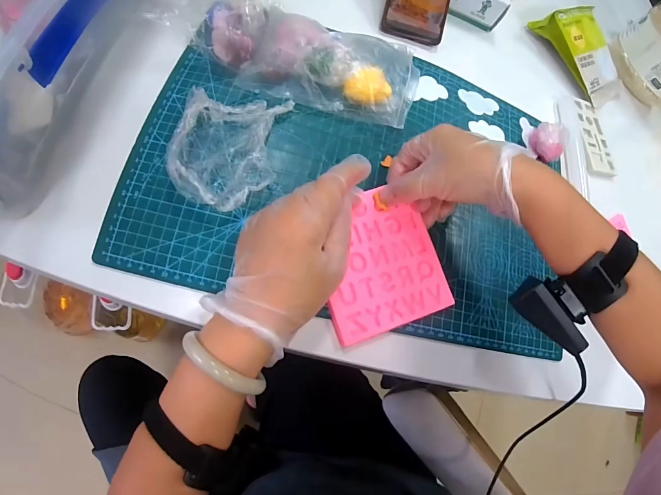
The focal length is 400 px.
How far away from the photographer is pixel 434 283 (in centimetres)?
32.8

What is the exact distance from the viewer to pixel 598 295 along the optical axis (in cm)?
22.9

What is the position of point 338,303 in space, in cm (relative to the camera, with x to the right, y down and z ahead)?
(0.6, 4.3, 30.3)

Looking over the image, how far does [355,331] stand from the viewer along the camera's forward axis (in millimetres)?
300

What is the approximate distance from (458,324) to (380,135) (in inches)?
7.46

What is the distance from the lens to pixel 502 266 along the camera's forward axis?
0.360 metres

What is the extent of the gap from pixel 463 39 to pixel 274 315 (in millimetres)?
435

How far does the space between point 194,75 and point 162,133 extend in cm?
7.0

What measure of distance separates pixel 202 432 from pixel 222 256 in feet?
0.426

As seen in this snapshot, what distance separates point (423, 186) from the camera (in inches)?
11.86

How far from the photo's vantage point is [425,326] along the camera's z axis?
32.2cm

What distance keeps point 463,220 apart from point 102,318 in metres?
0.791

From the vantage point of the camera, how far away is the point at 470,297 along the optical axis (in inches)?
13.43

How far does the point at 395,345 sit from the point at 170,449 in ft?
0.635

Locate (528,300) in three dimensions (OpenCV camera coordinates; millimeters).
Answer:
(148, 39, 270)

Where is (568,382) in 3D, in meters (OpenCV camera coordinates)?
(0.253, 0.144, 0.351)

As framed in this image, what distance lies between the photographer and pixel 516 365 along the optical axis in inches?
13.39

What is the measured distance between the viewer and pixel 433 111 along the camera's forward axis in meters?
0.391
